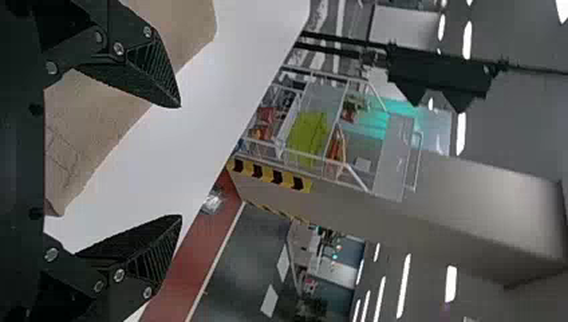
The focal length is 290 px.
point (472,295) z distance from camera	3.23 m.
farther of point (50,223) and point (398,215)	Point (398,215).
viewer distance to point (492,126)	4.07 m.
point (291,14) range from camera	0.93 m.
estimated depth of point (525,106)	3.35 m.
